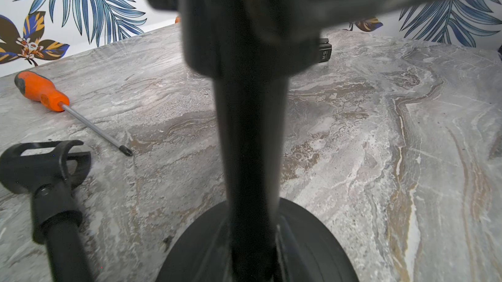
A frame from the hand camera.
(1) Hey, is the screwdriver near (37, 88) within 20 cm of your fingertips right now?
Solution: no
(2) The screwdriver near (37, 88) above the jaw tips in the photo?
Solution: yes
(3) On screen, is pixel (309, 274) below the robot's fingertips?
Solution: yes
